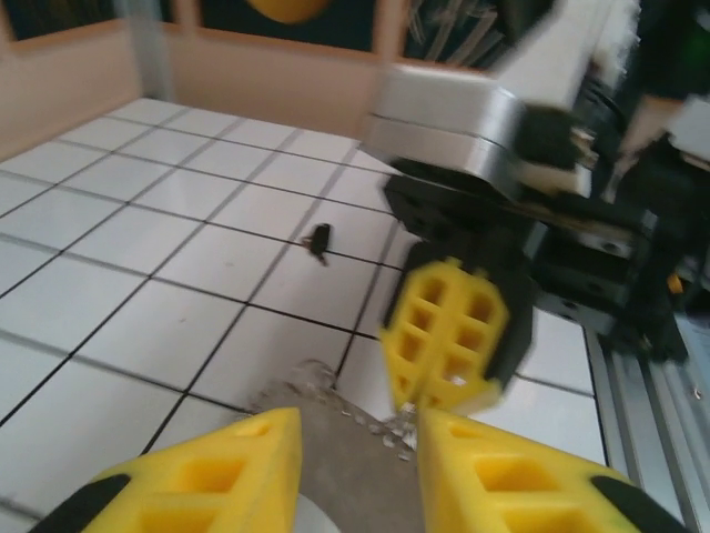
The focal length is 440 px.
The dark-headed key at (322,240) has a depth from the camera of 46.2 cm.
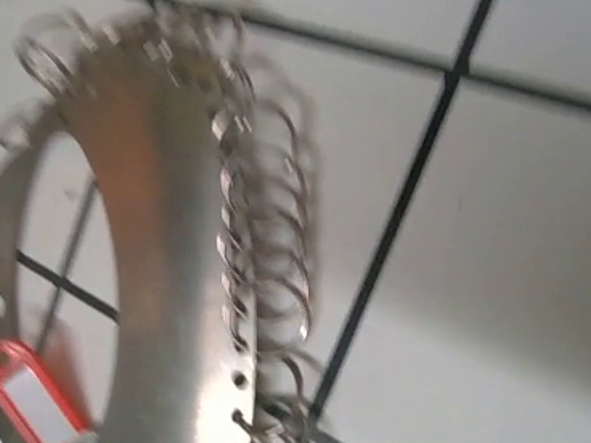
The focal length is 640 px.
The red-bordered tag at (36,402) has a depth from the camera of 21.0 cm.
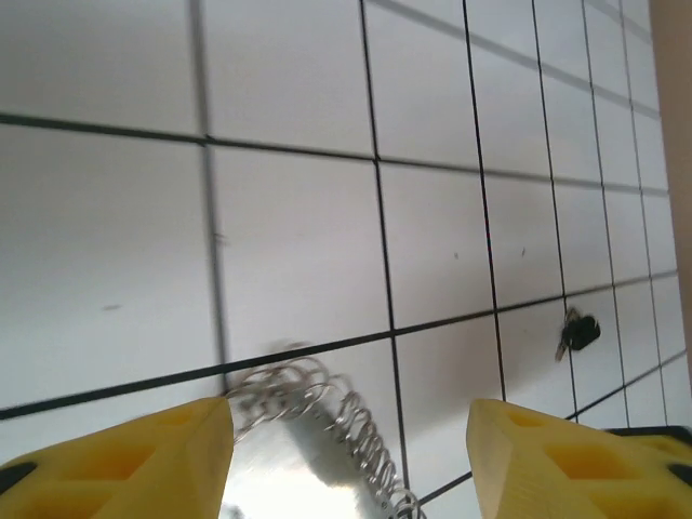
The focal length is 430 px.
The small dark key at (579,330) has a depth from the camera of 35.8 cm.
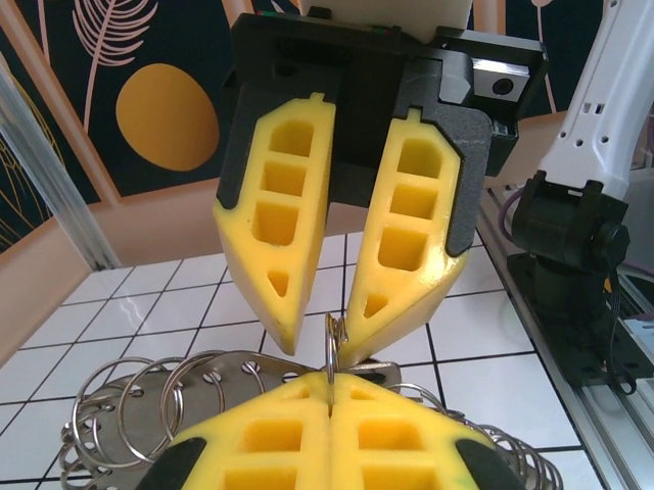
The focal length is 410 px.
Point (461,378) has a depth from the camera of 39.1 cm.
